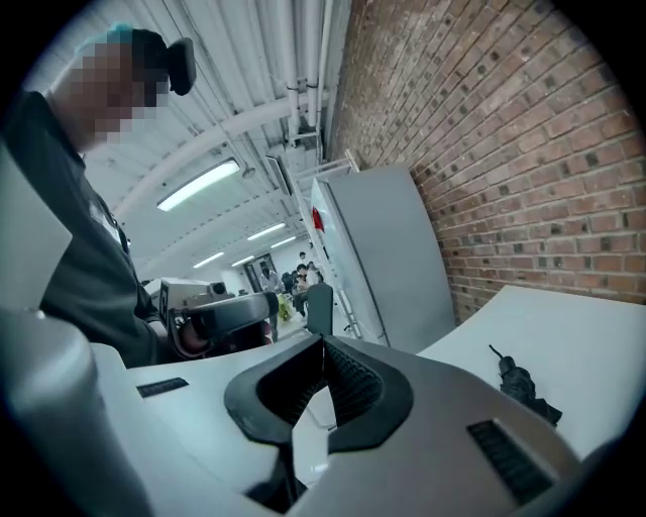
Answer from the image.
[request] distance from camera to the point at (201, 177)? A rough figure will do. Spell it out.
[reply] One hundred thirty-one centimetres
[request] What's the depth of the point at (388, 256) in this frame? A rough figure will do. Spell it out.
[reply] Seventy-two centimetres
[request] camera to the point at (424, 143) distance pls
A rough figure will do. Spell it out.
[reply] Sixty centimetres
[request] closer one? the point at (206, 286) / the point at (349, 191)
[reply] The point at (206, 286)
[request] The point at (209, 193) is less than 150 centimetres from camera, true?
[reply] No
